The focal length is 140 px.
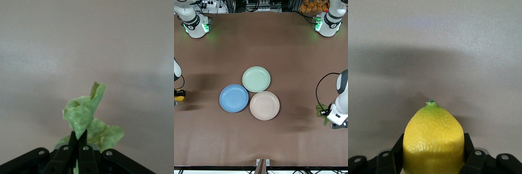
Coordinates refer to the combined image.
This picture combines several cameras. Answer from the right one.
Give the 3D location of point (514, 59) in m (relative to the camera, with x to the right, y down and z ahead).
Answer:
(0.089, -0.031, 0.152)

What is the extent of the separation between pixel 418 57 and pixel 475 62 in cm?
6.5

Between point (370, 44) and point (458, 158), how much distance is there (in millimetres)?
147

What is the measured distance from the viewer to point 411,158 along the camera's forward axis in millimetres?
115

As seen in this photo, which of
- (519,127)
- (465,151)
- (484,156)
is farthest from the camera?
(519,127)

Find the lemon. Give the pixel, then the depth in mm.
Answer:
[433,139], 116 mm

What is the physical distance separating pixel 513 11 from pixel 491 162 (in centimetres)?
14.7

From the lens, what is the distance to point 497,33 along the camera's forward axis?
14.7cm

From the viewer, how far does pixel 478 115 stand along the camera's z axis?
0.562 feet

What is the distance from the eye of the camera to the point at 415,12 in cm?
14.8

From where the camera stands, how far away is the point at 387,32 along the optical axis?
0.509ft

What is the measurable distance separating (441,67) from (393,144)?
4.77 inches

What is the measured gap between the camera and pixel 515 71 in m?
0.155

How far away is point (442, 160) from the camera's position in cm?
11.1

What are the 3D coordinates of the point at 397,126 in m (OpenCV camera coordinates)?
(-0.047, 0.051, 0.182)

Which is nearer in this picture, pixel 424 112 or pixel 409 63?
pixel 424 112

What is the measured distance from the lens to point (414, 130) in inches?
5.00

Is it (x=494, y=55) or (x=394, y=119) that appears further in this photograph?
(x=394, y=119)
